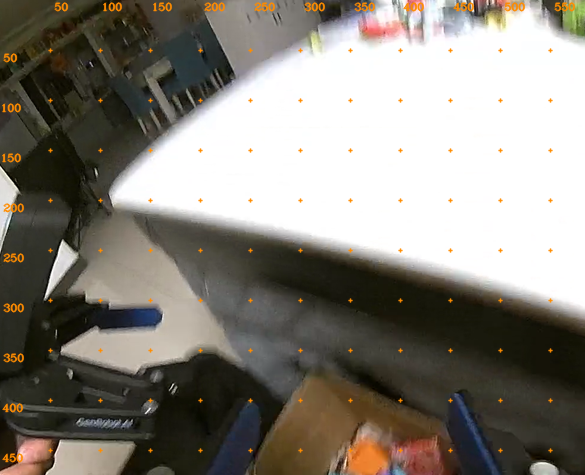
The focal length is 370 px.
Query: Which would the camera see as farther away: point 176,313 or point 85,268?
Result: point 85,268
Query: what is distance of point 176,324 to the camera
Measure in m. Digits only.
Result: 1.45
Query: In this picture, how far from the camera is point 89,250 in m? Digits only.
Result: 2.44
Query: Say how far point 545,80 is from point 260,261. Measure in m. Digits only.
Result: 0.26
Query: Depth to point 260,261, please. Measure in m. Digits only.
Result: 0.26
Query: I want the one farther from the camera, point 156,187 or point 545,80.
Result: point 156,187
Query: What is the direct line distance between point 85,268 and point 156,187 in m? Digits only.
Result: 2.37
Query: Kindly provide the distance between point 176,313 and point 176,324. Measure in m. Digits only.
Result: 0.06
